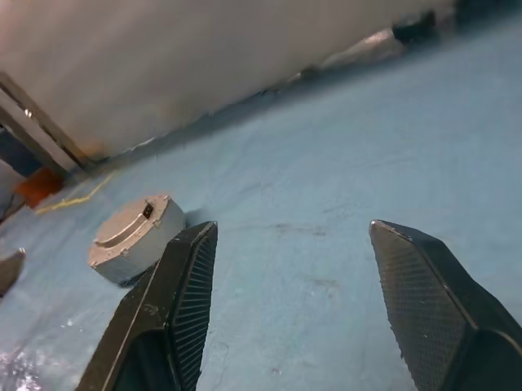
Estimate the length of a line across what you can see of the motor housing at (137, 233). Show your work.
True span: about 9.1 cm
Endpoints: (99, 272), (171, 199)
Apparent span = sqrt((171 - 99)^2 + (272 - 199)^2) = 103 px
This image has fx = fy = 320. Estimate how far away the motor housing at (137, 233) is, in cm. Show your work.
Distance from the camera = focal length * true span / apparent span = 320 * 9.1 / 103 = 28.3 cm
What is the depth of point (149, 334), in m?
0.061
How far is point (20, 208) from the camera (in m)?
1.057
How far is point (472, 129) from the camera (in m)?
0.213
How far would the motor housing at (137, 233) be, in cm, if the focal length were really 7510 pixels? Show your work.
Distance from the camera = focal length * true span / apparent span = 7510 * 9.1 / 103 = 663.5 cm
